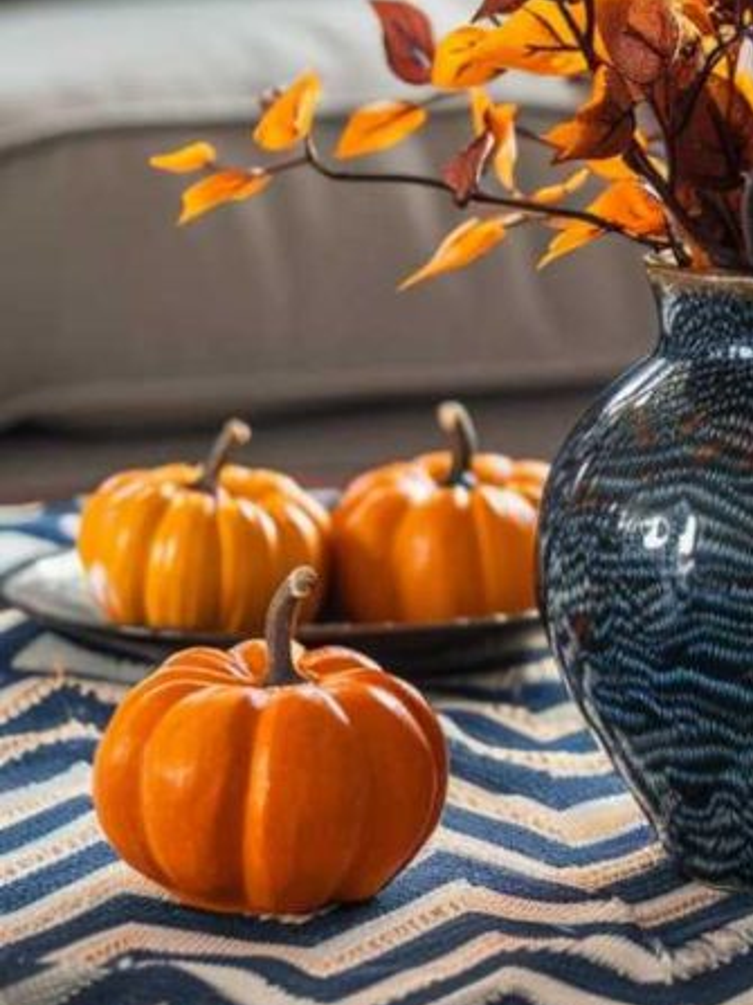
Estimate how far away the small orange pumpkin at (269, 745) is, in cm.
200.1
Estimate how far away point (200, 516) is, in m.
2.312
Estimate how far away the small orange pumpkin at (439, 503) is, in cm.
232.9
